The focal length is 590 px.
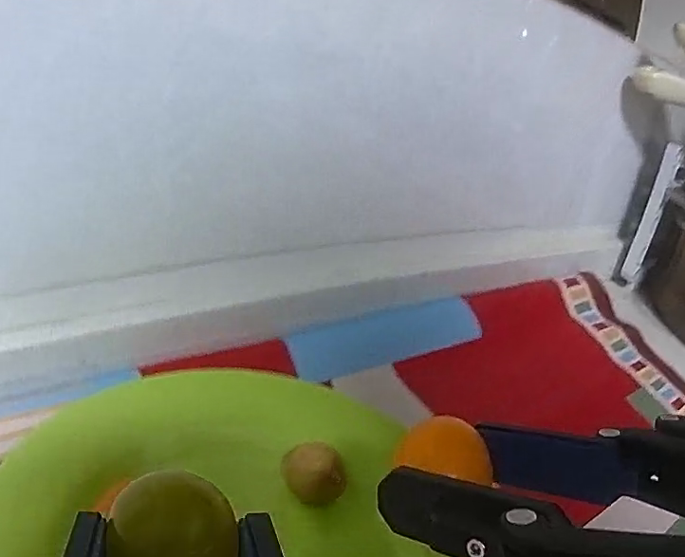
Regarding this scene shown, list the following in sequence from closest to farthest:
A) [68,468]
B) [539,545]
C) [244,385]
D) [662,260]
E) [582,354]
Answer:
1. [539,545]
2. [68,468]
3. [244,385]
4. [582,354]
5. [662,260]

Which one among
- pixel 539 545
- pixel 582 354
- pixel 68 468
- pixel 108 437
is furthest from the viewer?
pixel 582 354

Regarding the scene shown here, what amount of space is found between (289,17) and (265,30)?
0.58 inches

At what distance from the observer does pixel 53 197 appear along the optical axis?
9.13 inches

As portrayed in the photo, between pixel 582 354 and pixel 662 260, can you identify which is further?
pixel 662 260

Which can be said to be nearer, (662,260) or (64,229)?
(64,229)

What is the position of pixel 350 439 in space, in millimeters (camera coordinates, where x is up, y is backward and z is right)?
(-76, -274, 5)

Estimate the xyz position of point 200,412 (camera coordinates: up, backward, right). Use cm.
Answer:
(-6.3, -26.4, -6.6)

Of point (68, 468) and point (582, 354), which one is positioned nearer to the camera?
point (68, 468)

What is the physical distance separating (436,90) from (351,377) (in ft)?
0.59

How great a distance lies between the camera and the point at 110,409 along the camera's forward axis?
0.25 meters

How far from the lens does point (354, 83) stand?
0.30 m

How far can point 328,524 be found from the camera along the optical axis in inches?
9.38

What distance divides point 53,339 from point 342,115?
0.19 metres

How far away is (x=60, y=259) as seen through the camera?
0.25m

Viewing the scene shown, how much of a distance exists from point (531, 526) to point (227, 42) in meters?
0.23

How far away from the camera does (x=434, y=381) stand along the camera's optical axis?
0.35 metres

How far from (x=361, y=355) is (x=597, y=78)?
0.32m

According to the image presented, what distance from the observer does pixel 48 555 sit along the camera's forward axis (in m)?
0.18

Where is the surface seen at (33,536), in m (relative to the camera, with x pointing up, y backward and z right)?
(-0.097, -0.182, -0.114)

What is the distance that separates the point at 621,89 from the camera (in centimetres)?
47.2

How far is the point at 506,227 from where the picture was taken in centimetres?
45.8

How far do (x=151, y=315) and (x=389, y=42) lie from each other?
0.20 meters
